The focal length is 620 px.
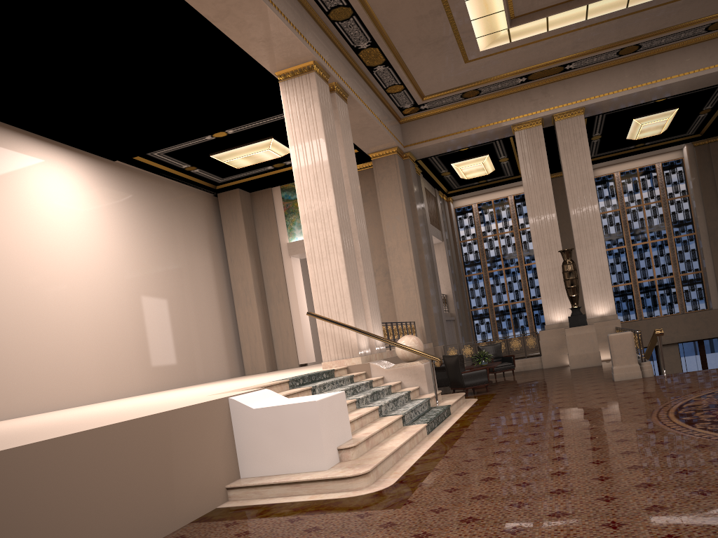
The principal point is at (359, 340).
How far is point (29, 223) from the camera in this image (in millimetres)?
11548

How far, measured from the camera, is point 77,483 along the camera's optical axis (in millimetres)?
4137

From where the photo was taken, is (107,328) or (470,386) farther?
(107,328)

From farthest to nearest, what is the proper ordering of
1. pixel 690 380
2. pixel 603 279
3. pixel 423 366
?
pixel 603 279 > pixel 423 366 > pixel 690 380

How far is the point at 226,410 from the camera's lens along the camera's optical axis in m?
6.04

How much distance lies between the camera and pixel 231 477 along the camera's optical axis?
5955 mm

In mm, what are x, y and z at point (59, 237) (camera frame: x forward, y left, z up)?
(12221, 5916, 2020)

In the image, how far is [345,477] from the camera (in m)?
5.45

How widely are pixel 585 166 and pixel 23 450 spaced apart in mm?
14983

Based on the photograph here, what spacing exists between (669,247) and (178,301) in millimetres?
16718

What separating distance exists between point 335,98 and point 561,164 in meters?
6.83

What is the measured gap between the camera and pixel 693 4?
512 inches

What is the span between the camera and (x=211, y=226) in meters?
17.8

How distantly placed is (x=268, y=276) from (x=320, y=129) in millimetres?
7977

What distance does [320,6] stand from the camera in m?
10.8

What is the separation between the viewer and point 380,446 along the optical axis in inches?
264

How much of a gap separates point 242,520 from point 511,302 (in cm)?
1977

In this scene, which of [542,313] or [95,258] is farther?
[542,313]

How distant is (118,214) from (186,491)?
10.5m

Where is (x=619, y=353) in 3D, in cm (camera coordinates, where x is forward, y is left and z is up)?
(1056, -445, -23)

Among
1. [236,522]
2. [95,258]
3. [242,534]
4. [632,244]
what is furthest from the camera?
[632,244]

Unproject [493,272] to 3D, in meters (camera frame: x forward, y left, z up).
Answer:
(23.55, -5.12, 2.56)

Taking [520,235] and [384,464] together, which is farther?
[520,235]
